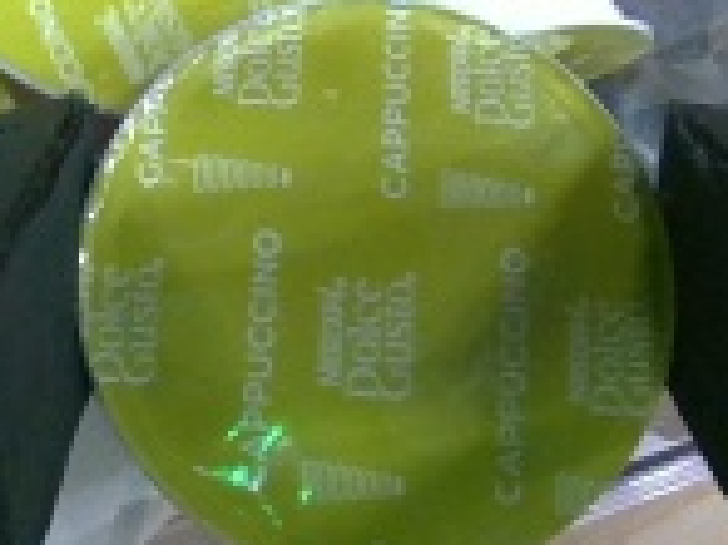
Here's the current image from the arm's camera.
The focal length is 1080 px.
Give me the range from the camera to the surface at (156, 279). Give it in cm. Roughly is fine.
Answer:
Roughly 8 cm from the viewpoint.
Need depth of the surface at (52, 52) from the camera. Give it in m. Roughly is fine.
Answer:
Estimated at 0.11 m.
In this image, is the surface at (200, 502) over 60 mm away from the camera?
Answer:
Yes
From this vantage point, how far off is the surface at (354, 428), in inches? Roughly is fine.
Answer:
Roughly 3 in.
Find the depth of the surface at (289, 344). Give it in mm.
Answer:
Approximately 85 mm.
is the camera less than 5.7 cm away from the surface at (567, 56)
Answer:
No
